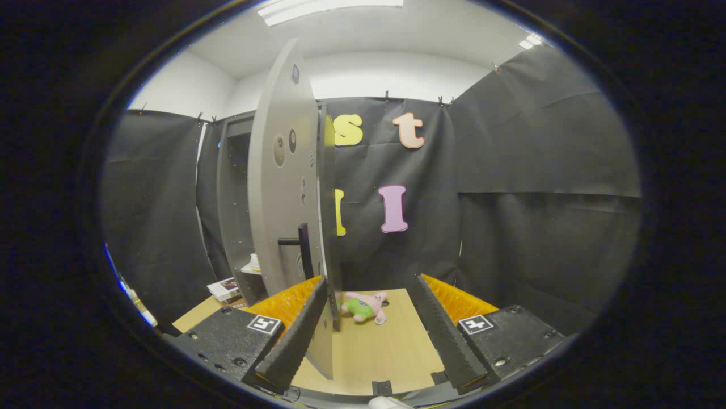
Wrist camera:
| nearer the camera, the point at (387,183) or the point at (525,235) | The point at (525,235) |
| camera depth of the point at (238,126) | 46.3 centimetres |
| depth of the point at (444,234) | 107.0 centimetres |
